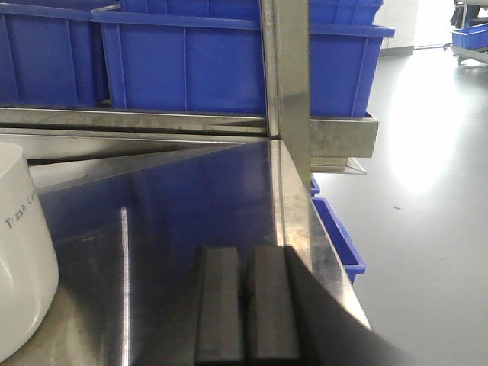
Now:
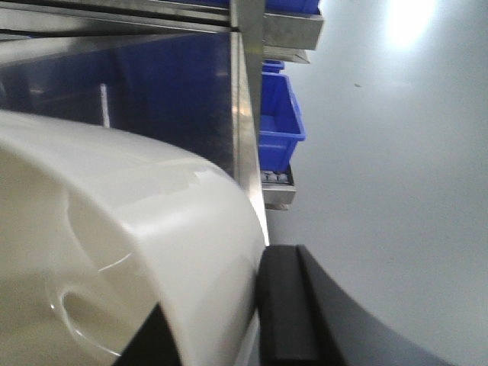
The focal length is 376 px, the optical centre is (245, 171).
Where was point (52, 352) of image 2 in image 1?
out of view
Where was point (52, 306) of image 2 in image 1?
out of view
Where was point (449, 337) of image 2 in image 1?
out of view
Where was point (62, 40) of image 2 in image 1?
[70, 165]
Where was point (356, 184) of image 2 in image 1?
[431, 327]
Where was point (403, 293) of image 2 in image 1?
out of view
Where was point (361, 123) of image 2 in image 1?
[414, 248]
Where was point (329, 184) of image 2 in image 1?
[397, 329]
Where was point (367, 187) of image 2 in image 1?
[446, 330]
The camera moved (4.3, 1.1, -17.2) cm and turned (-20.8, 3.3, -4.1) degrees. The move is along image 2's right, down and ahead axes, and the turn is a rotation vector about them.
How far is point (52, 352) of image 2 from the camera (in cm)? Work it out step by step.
Same point in image 1: out of view, so can't triangulate
Estimated depth ≈ 17.4 cm
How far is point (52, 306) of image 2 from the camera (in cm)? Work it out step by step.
Same point in image 1: out of view, so can't triangulate
Estimated depth ≈ 17.8 cm
